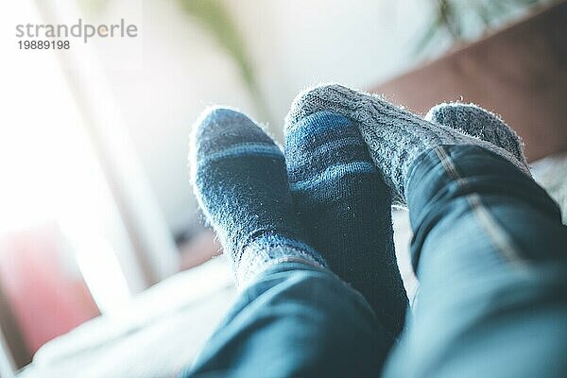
the blue striped sock located at (346, 210) width (real) (cm): 8.7
